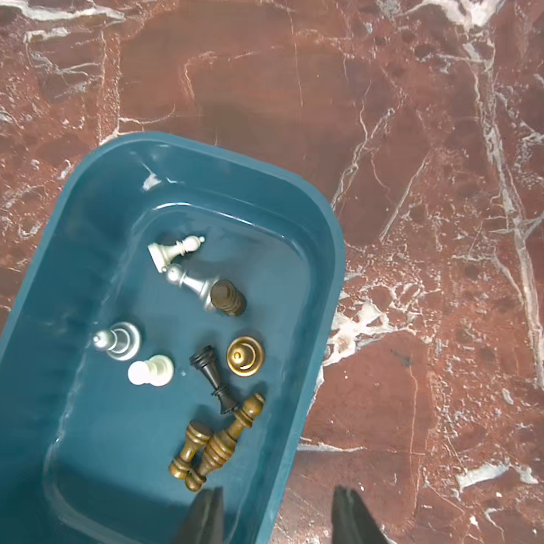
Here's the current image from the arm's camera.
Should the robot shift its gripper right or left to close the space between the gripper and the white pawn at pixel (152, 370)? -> left
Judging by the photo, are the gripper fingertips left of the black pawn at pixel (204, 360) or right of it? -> right
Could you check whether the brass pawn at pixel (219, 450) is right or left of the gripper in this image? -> left
